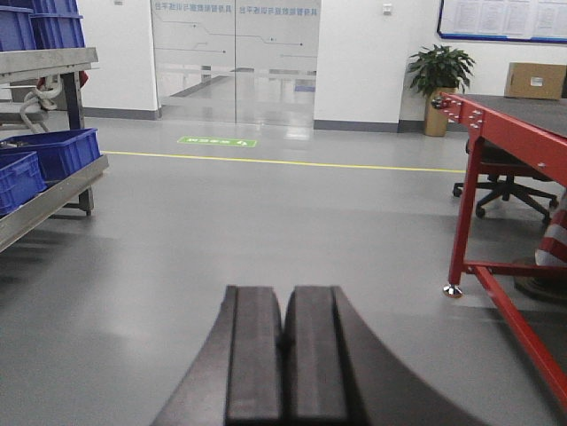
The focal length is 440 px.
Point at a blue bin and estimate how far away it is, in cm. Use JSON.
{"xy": [22, 182], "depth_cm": 175.0}
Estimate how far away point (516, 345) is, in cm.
159.7
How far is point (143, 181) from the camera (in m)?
3.144
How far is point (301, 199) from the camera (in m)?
2.919
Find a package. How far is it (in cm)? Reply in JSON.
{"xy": [530, 80], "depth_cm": 203.1}
